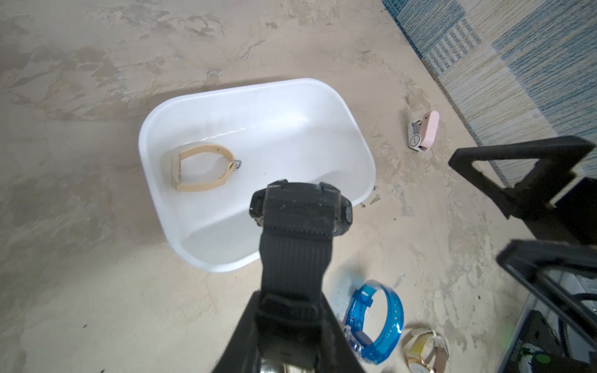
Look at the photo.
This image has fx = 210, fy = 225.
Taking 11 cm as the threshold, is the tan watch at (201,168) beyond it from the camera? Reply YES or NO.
YES
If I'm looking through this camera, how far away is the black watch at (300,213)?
7.6 cm
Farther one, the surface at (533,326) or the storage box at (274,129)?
the surface at (533,326)
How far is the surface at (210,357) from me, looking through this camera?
20.2 cm
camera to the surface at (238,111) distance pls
25.8 cm
